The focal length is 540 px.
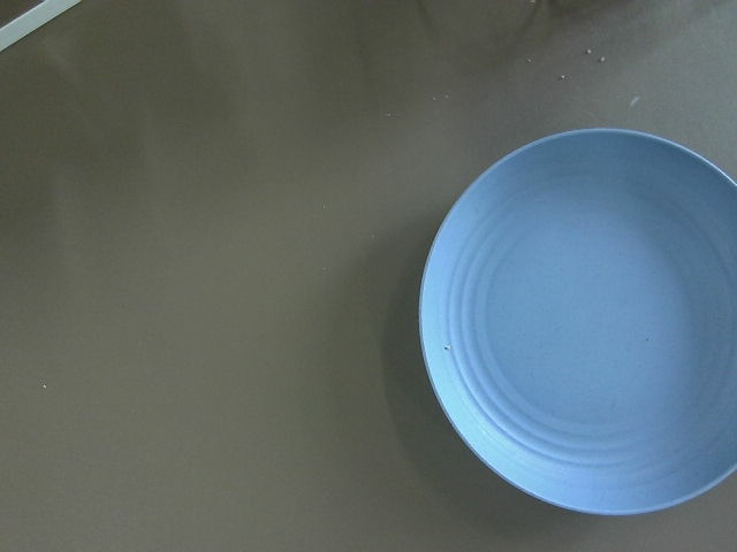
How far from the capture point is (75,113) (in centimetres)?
33.8

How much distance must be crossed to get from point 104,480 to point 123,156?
19.9 cm

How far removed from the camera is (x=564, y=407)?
13.08 inches

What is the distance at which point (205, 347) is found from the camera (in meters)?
0.330

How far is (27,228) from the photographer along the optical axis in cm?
33.1

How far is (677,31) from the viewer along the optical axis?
1.172 ft

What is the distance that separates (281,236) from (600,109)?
0.224 meters

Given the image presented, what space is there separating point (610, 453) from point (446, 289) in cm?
14.2

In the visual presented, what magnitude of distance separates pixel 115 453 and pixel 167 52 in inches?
9.97

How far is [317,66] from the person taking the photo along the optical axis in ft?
1.136

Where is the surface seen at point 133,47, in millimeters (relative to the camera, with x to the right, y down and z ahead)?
(-151, -149, 342)

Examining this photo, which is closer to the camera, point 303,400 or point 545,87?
point 303,400

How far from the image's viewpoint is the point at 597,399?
0.333 metres

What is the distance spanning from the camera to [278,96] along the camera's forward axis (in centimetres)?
34.4

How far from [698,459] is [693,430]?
0.056 ft

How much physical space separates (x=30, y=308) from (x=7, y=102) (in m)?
0.132

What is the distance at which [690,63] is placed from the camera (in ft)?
1.168

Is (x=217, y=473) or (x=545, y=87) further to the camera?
(x=545, y=87)

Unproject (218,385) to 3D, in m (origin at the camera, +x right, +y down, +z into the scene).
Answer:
(-0.092, 0.065, 0.328)

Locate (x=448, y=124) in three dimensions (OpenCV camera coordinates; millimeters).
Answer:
(51, -100, 347)
